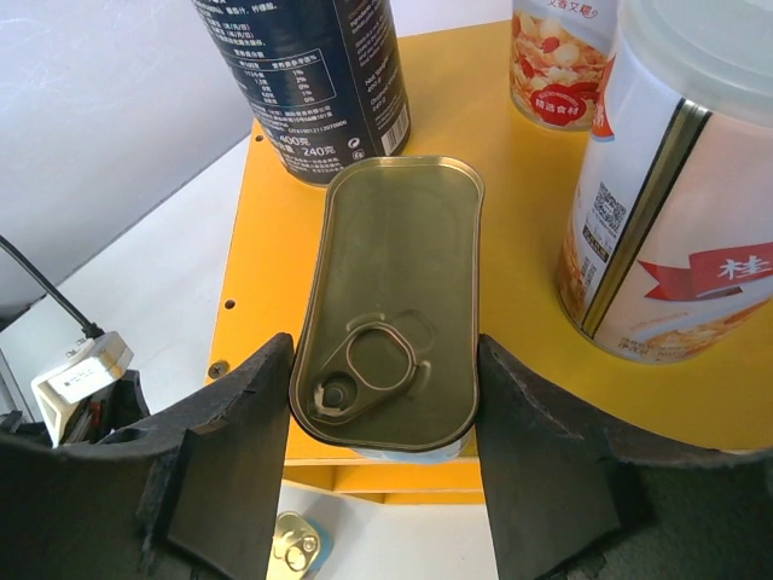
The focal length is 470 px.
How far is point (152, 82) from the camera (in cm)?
68.9
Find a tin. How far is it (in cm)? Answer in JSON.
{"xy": [384, 375], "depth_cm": 13.3}
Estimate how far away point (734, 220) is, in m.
0.10
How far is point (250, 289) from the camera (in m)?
0.22
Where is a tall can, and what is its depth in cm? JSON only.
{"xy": [315, 63], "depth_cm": 17.3}
